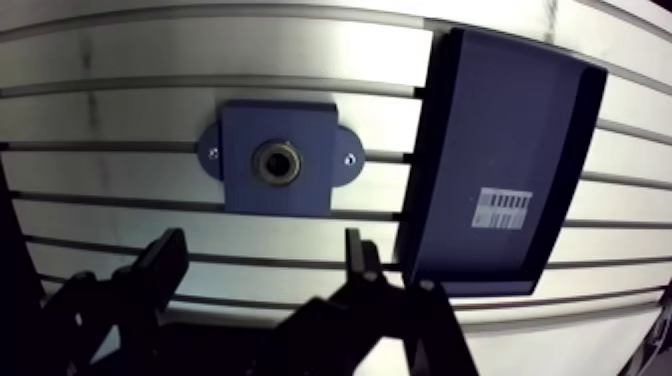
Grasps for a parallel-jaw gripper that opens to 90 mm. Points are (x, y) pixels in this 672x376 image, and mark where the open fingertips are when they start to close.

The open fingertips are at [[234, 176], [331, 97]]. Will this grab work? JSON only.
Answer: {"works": false, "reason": "finger_hits_object"}

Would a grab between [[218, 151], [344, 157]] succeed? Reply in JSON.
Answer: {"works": true}

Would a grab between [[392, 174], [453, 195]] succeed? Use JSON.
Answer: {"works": true}

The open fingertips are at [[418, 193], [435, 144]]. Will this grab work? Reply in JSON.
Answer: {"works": false, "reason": "too_narrow"}

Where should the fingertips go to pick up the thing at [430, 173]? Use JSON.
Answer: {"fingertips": [[410, 155], [447, 162]]}

